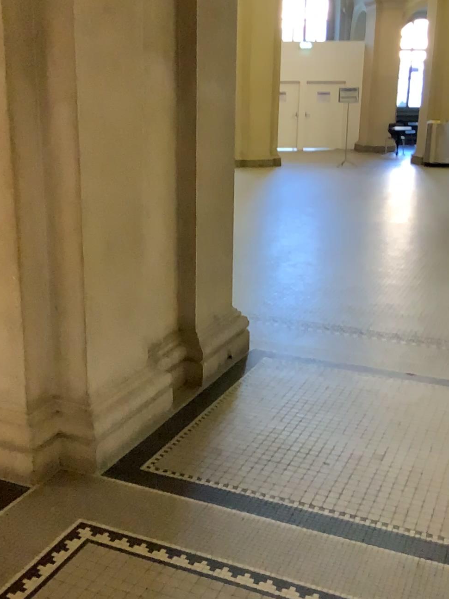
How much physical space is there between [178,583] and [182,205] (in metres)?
2.10

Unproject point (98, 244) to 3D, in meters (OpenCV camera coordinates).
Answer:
(-0.53, -0.23, 3.08)

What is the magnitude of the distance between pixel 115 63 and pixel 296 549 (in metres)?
2.06

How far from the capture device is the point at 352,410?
381cm

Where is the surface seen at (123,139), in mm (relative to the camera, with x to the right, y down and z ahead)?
(-446, -702, 3209)

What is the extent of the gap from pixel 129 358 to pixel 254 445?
2.33ft

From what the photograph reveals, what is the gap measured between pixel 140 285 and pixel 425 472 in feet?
5.09

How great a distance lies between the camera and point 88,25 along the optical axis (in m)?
2.84

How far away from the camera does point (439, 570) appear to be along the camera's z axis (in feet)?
8.26

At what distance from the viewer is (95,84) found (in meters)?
2.92

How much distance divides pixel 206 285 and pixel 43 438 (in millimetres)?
1415

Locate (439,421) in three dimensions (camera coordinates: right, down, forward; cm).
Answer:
(106, 60, 369)

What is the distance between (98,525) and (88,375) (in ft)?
2.15

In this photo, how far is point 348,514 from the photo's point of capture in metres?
2.86

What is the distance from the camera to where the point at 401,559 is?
257 centimetres

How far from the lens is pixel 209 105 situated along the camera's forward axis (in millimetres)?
3922

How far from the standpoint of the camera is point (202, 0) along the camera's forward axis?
3754 mm

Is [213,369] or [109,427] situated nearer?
[109,427]

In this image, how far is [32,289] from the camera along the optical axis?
3.03 metres
